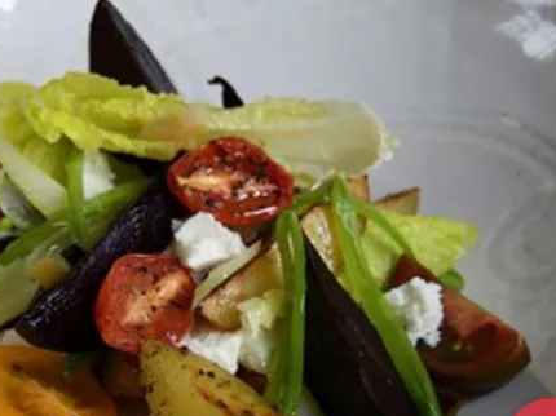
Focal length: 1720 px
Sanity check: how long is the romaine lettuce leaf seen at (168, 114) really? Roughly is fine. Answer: 0.10 metres
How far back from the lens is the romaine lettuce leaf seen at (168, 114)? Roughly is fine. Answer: 0.46 metres
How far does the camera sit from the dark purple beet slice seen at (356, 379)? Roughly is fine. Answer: 0.40 metres
